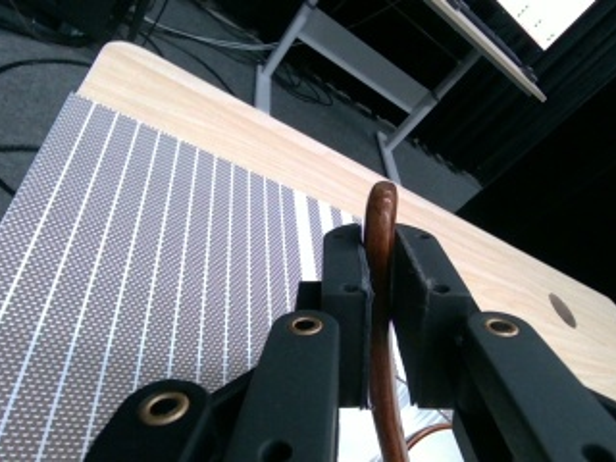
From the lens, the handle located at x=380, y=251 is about 0.096 m away.
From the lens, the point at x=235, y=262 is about 0.244 m away.
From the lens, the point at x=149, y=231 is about 0.224 m away.
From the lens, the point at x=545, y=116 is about 2.389 m away.
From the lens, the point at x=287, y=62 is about 2.213 m away.
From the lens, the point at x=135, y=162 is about 0.248 m away.
